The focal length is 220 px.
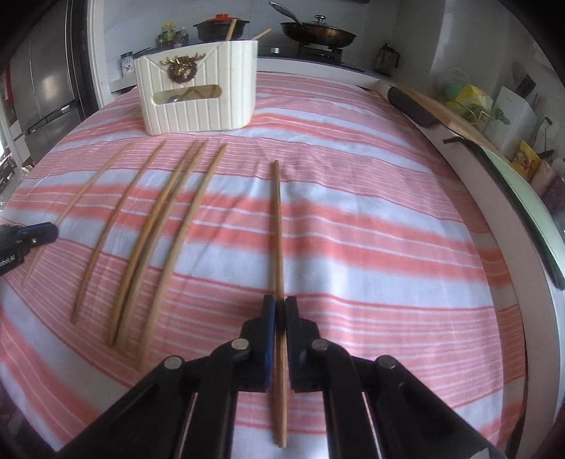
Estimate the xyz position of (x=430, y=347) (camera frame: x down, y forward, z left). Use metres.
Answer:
(0.072, 0.111, -0.106)

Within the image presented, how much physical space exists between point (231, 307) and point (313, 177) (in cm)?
14.1

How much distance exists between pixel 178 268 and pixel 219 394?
0.103m

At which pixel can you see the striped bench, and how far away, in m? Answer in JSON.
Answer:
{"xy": [370, 219], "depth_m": 0.174}

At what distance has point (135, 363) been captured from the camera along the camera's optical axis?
0.093 metres

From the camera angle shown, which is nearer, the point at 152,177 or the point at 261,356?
the point at 261,356

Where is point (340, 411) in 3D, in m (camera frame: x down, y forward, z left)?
(0.044, 0.043, -0.016)

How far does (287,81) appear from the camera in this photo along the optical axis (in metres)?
0.460

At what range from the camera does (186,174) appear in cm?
18.9

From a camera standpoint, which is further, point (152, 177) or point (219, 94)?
point (219, 94)

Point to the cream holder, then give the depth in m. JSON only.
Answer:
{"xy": [198, 96], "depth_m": 0.207}

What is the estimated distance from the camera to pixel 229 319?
0.389 ft

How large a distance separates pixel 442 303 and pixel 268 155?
217 mm

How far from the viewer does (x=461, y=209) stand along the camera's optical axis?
201mm

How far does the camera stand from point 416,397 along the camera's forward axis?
43mm

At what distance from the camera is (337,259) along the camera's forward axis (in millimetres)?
146

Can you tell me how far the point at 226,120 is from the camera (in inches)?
9.43

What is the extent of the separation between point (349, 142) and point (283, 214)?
0.552 ft

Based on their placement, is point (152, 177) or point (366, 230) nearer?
point (366, 230)
